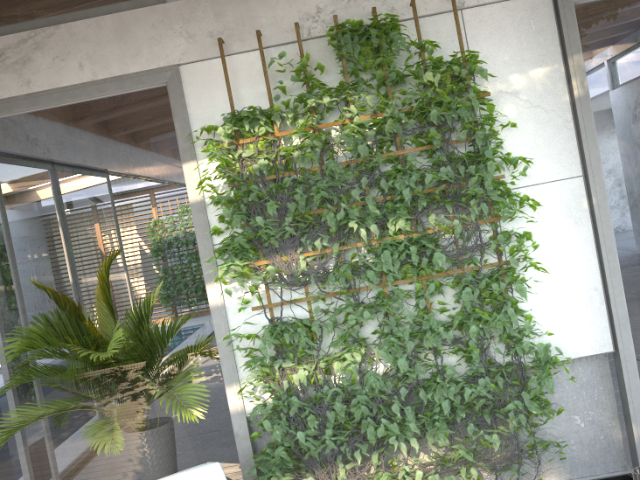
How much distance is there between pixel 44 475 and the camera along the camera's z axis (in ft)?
13.8

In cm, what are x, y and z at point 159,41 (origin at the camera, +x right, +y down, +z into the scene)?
(-84, -104, 406)

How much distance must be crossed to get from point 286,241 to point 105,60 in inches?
53.2

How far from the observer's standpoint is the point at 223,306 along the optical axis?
4117 mm

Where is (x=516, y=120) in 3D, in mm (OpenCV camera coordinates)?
(1025, -626, 4060)

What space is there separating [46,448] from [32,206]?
4.33ft

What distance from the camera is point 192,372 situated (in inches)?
164

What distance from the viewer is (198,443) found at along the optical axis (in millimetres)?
4190

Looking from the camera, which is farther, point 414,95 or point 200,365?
point 200,365

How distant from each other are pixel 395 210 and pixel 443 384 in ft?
2.97

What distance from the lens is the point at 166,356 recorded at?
418 centimetres

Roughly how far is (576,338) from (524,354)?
1.35ft

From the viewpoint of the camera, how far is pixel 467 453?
3972 millimetres

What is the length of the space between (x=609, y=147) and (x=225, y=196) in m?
2.02

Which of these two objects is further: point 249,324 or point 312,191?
point 249,324

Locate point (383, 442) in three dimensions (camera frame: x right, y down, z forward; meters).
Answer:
(0.33, 1.05, 3.99)

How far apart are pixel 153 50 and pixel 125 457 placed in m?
2.19

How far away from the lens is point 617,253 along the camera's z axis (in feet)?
13.3

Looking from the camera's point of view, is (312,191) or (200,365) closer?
(312,191)

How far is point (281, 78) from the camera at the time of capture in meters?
4.08

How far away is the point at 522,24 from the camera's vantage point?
4042mm
